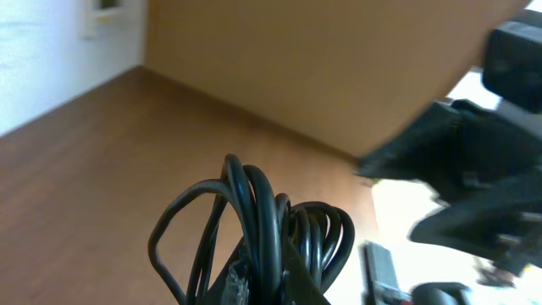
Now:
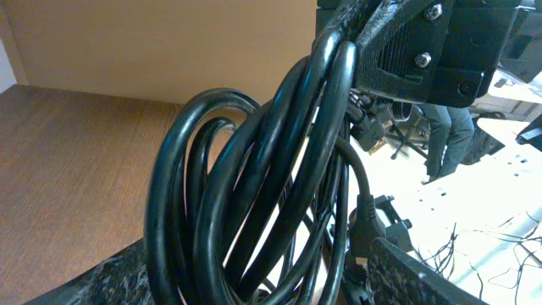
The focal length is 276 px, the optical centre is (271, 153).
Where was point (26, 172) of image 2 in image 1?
[131, 142]
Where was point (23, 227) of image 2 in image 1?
[118, 189]
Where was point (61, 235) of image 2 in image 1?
[143, 207]
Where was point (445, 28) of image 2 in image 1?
moved
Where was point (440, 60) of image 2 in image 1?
moved
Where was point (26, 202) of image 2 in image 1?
[125, 168]
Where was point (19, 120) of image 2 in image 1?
[137, 96]
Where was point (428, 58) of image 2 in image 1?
moved
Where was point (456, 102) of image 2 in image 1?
moved
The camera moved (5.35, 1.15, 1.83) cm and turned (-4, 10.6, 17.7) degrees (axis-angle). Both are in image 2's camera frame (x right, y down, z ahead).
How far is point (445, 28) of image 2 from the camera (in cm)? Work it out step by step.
Match in image 1: it moved, so can't triangulate
Depth by eye ≈ 12.9 cm
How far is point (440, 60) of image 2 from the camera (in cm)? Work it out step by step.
Match in image 1: it moved, so can't triangulate
Depth by eye ≈ 13.9 cm
